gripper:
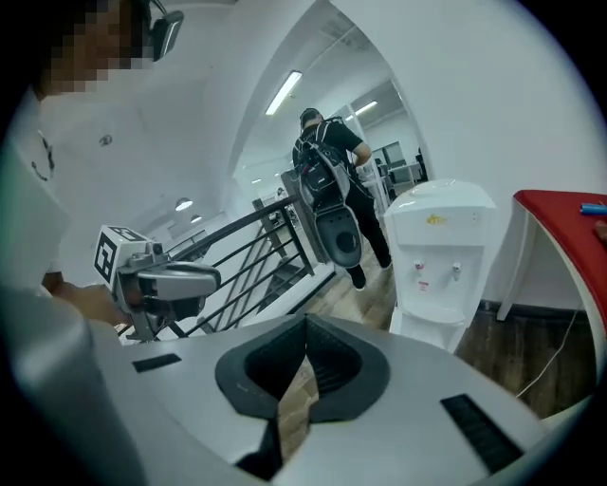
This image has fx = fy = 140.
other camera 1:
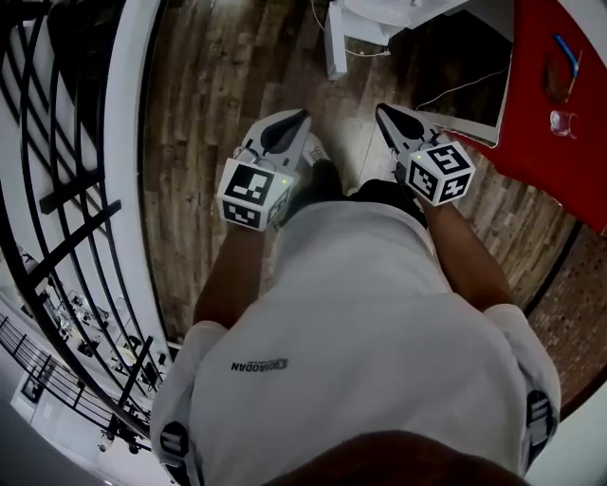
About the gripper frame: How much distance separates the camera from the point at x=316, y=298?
4.7 feet
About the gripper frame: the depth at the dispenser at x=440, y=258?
1.1 feet
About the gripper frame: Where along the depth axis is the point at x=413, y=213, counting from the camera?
1.1 feet
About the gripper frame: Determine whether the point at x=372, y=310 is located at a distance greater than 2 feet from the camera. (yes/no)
yes
